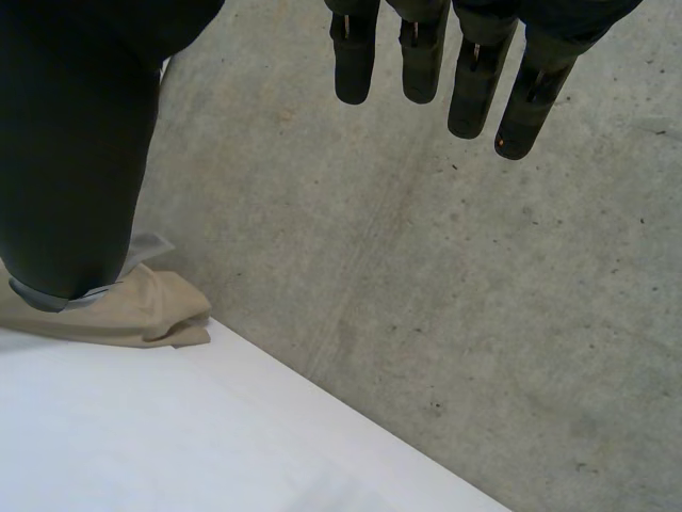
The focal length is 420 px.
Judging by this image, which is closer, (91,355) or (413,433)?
(91,355)

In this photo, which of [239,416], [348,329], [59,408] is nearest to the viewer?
[59,408]

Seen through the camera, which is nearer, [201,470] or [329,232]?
[201,470]

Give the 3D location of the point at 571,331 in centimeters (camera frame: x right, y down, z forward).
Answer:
(33.1, 11.1, 58.8)

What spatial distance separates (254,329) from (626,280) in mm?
597

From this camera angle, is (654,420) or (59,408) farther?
(654,420)

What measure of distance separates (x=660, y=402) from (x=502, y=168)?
0.379m

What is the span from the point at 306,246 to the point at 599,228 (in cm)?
45.5

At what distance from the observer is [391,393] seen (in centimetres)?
67.8

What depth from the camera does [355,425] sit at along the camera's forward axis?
0.641 metres

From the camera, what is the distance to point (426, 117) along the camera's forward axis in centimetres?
68.6

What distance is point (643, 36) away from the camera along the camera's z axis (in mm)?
579

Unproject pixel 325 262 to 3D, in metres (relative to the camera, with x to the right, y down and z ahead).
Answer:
(-0.020, 0.018, 0.736)

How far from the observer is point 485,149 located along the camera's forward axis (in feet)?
2.128

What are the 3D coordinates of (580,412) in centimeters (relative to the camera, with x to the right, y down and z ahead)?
(33.8, 22.2, 57.8)

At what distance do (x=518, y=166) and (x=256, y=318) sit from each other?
51.4cm

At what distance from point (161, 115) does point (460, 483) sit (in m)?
0.897

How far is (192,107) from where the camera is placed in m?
0.871

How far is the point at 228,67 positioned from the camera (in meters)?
0.842

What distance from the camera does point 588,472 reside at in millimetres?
570

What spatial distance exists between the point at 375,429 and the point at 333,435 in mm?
106

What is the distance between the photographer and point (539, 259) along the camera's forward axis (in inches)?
24.01

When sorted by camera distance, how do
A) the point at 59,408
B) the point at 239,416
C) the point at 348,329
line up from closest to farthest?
1. the point at 59,408
2. the point at 239,416
3. the point at 348,329
